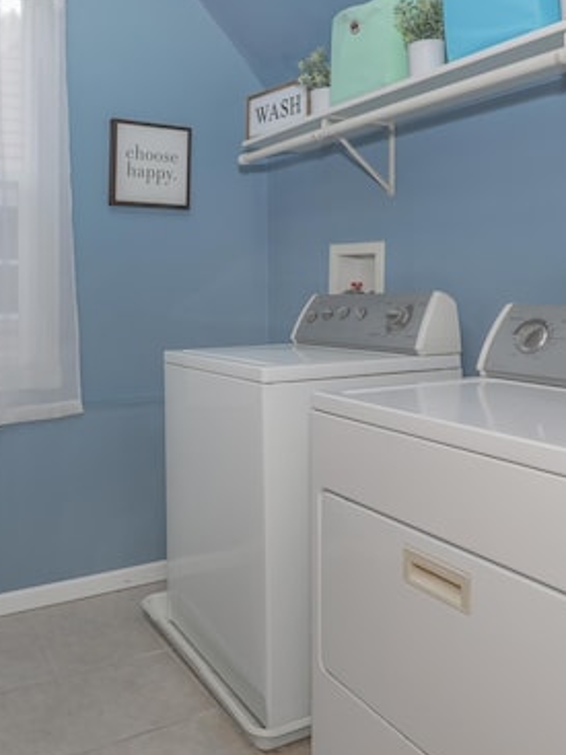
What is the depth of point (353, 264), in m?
2.40
